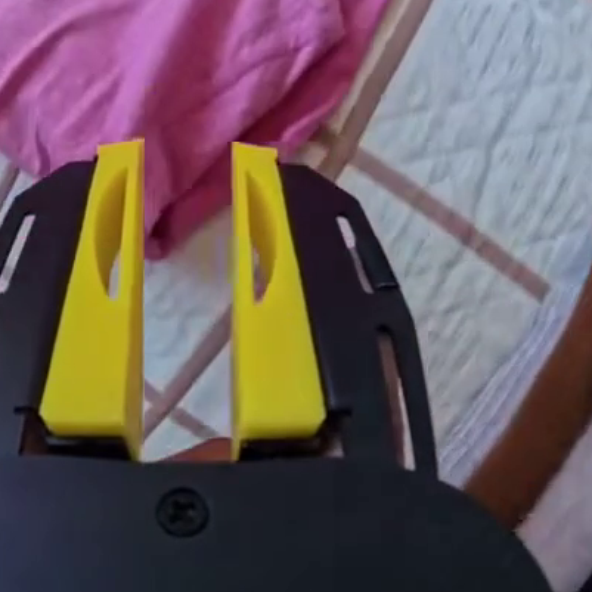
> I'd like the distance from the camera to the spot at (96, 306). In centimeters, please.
From the viewpoint of this photo, the spot at (96, 306) is 7.1 cm away.
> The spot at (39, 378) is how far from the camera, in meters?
The range from the camera to the spot at (39, 378) is 0.062 m.
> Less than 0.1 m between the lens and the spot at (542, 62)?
nope
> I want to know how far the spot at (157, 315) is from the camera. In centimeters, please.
Along the camera's viewing axis, the spot at (157, 315) is 23.7 cm out.
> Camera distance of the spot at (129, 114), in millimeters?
From where the picture was taken, the spot at (129, 114) is about 192 mm away.
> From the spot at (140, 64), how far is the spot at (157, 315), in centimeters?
The direct distance between the spot at (140, 64) and the spot at (157, 315) works out to 14.6 cm.
